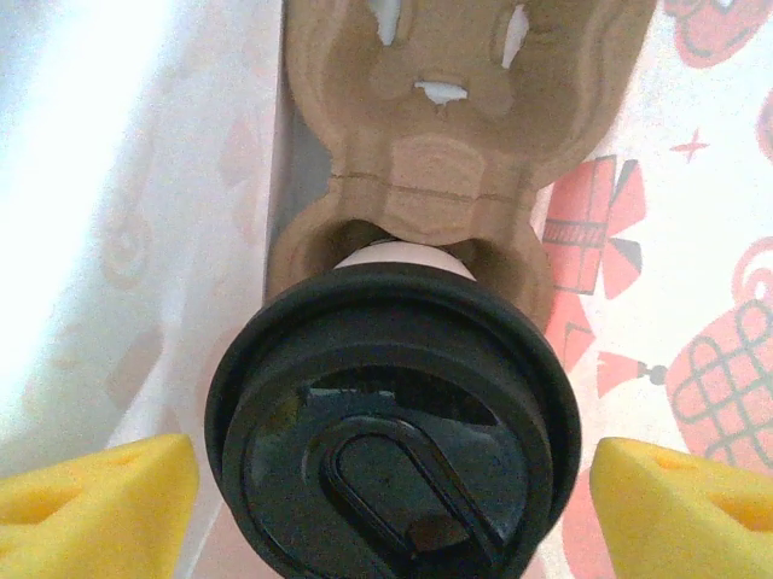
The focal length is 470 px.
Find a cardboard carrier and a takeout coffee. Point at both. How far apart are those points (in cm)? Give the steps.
Cardboard carrier: at (459, 121), depth ≈ 16.5 cm
Takeout coffee: at (387, 410), depth ≈ 8.7 cm
Offset across the image ≈ 8.6 cm
Depth offset = 16.5 - 8.7 = 7.8 cm
Straight-line distance = √(offset across the image² + depth offset²) = √(8.6² + 7.8²) = 11.6 cm
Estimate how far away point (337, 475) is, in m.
0.093
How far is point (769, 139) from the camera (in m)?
0.093
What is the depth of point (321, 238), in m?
0.170
